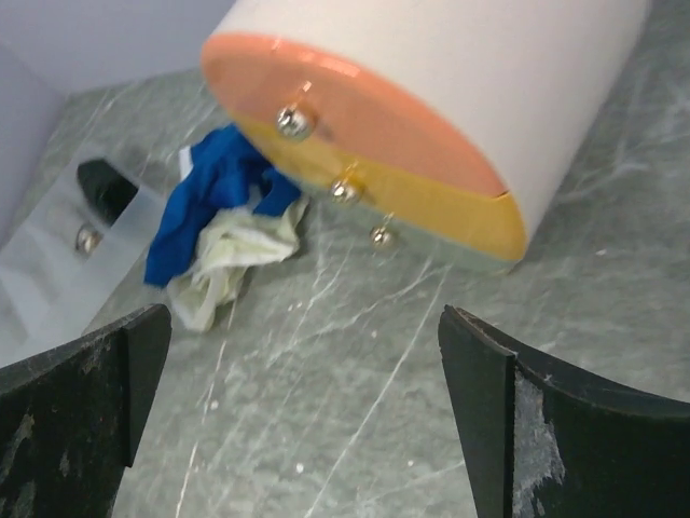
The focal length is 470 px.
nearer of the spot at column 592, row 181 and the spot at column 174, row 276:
The spot at column 592, row 181.
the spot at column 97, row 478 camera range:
104 millimeters.
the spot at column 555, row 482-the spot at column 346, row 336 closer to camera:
The spot at column 555, row 482.
